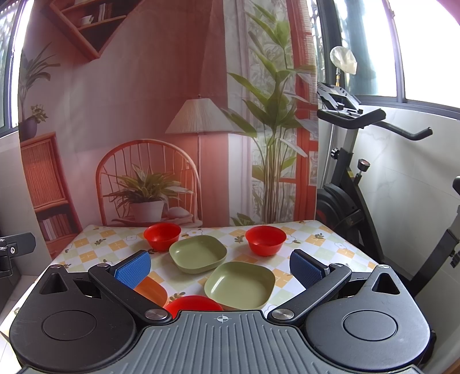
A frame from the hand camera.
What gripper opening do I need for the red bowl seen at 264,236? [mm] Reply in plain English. About 111 millimetres.
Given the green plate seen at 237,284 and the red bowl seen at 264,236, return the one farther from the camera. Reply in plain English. the red bowl
